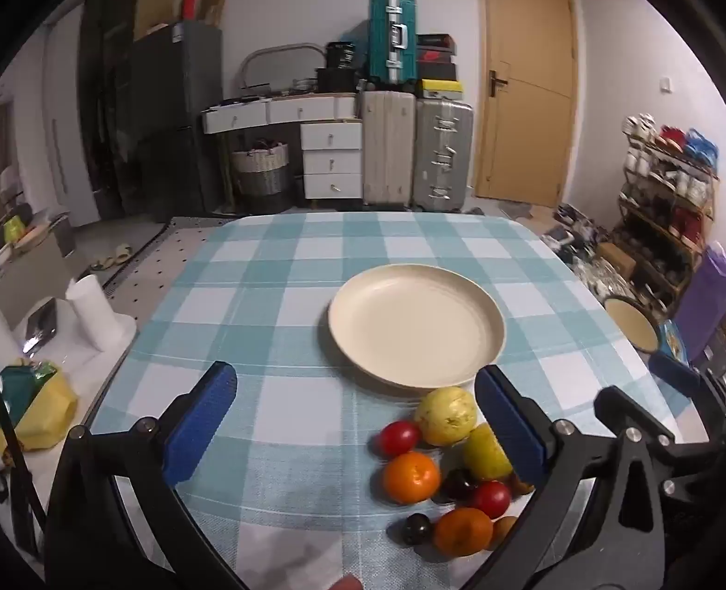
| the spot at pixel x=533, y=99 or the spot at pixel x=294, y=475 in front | The spot at pixel x=294, y=475 |
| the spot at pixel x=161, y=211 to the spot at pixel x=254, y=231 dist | 1692 mm |
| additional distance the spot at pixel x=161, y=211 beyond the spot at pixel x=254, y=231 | 1063 mm |
